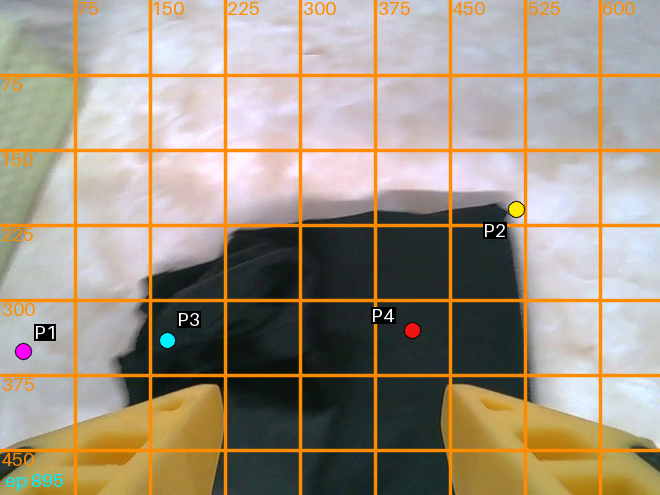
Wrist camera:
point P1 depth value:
14.9 inches
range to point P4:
10.6 inches
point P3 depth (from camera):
10.2 inches
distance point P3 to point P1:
8.8 inches
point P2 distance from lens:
11.2 inches
